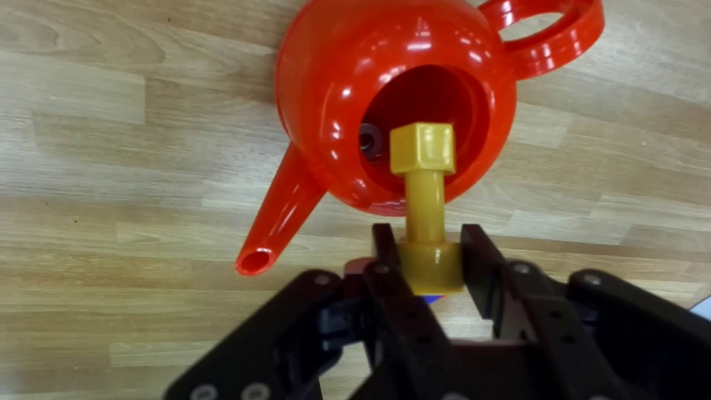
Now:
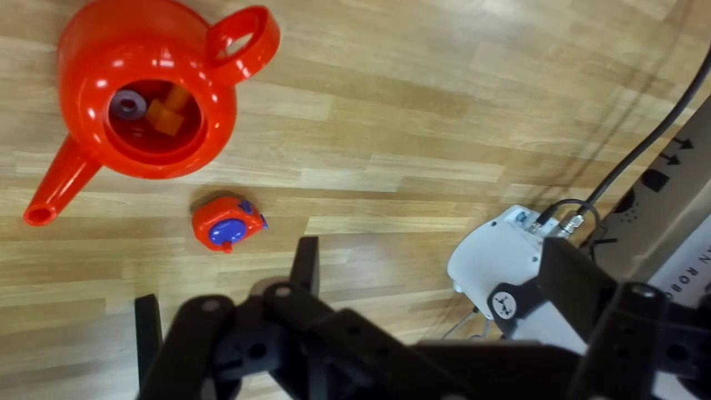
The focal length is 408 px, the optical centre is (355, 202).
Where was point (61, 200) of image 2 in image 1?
[280, 240]
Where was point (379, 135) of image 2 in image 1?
[617, 169]
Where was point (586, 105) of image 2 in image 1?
out of view
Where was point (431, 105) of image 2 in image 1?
[693, 128]
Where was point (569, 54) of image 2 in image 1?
out of view
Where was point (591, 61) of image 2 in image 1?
out of view
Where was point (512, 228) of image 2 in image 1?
out of view
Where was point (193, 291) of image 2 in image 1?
[356, 360]
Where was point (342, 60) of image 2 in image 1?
[596, 65]
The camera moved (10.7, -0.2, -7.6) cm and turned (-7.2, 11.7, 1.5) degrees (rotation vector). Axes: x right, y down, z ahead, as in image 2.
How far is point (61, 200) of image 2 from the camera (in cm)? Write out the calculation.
Match in image 1: (280, 240)
Lens distortion: small
Without the rotation = (280, 240) rotated by (7.2, -11.7, -1.5) degrees = (190, 192)
Parallax in x = 190 - 61 = 129 px
Pixels from centre = 190 - 355 = -165 px
Depth = (focal length * move right - pixels from centre * move ahead) / parallax = (408 * 10.7 - (-165) * (-7.6)) / 129 = (4365.6 - 1254) / 129 = 3111.6 / 129 = 24.1 cm
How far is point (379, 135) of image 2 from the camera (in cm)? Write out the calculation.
Match in image 1: (617, 169)
Lens distortion: small
Without the rotation = (617, 169) rotated by (7.2, -11.7, -1.5) degrees = (514, 117)
Parallax in x = 514 - 379 = 135 px
Pixels from centre = 514 - 355 = 159 px
Depth = (focal length * move right - pixels from centre * move ahead) / parallax = (408 * 10.7 - 159 * (-7.6)) / 135 = (4365.6 - (-1208.4)) / 135 = 5574 / 135 = 41.3 cm
